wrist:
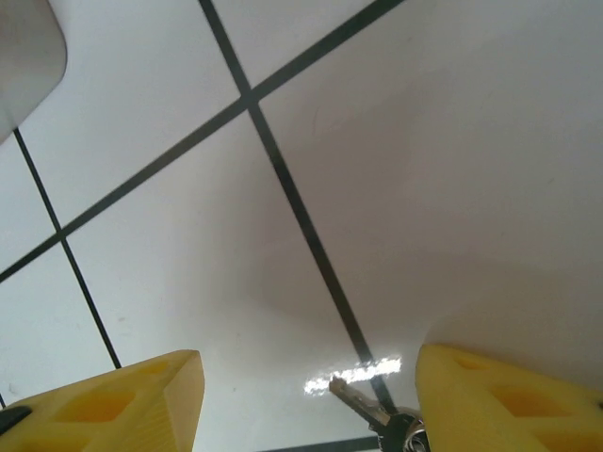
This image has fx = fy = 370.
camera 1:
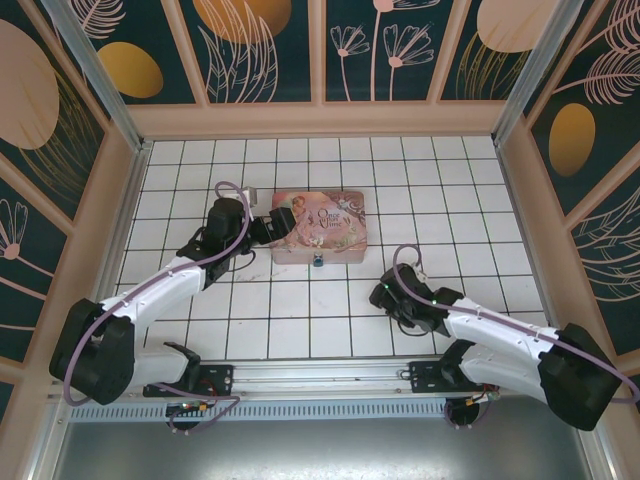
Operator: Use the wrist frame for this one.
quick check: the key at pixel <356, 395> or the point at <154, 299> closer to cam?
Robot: the key at pixel <356, 395>
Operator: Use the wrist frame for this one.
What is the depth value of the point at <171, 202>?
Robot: 117 mm
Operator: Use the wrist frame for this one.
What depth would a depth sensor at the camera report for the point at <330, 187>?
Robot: 94 mm
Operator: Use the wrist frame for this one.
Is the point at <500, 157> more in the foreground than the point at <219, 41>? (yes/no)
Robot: yes
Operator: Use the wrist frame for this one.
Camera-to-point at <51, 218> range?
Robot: 145 mm
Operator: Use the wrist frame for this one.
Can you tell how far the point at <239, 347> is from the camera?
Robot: 115 mm
